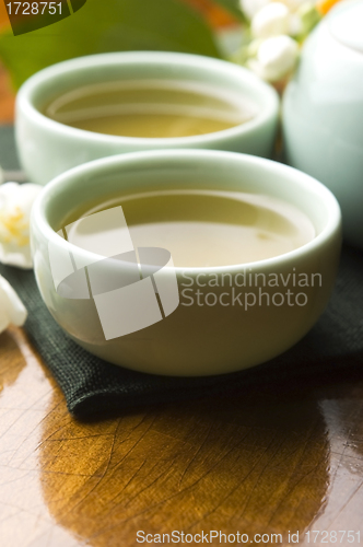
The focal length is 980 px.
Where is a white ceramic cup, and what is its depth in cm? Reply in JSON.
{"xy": [192, 323], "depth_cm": 23.2}
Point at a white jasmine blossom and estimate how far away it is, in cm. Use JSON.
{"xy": [274, 58], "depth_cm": 31.4}
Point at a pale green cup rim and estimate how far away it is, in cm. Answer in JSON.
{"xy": [195, 158], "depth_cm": 28.1}
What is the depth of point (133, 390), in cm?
24.9
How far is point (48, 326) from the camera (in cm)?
27.6
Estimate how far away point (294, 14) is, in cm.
33.5
